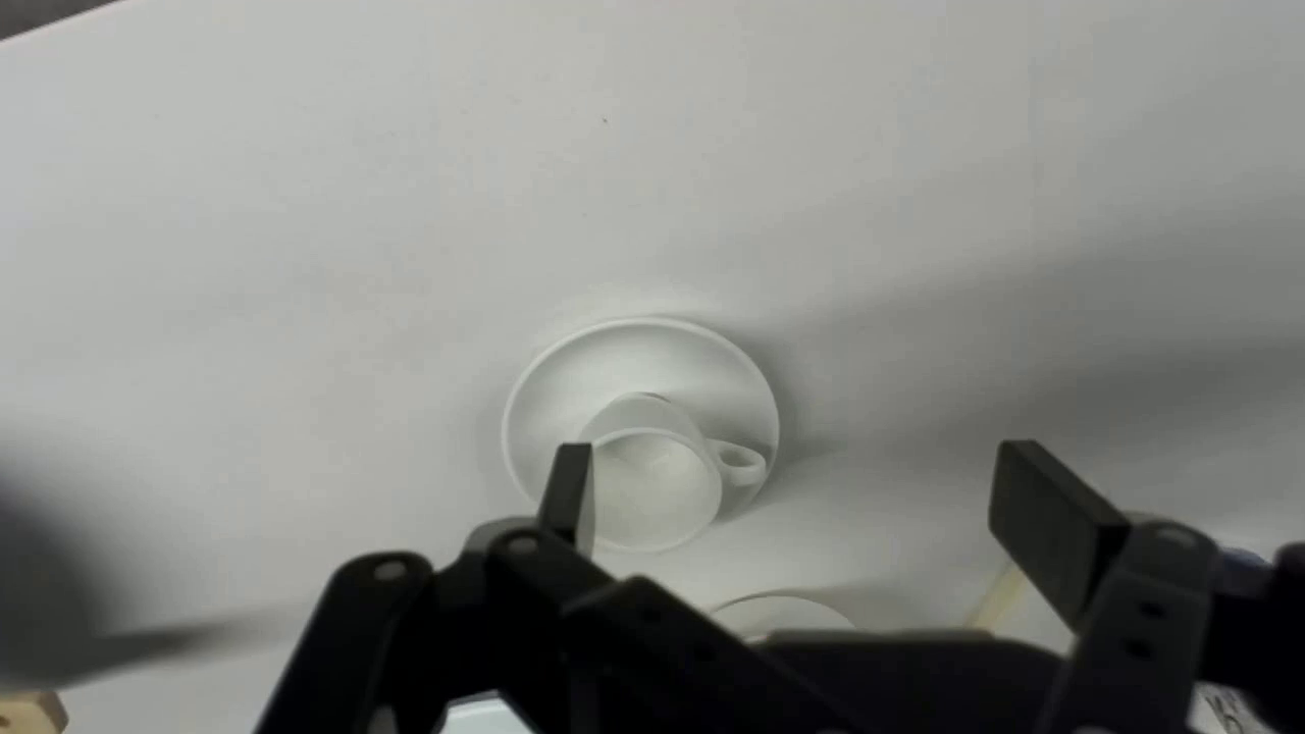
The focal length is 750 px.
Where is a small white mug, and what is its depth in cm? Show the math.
Position in the image: (664, 467)
Edges: (604, 408), (704, 527)
Size in pixels = sqrt((704 - 604)^2 + (527 - 408)^2) = 155 px
Real size ≈ 6.6 cm
Depth = focal length * real size / size in pixels = 750 * 6.6 / 155 = 31.9 cm
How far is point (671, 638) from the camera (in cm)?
8.8
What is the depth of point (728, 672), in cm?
8.1
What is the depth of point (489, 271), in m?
0.299
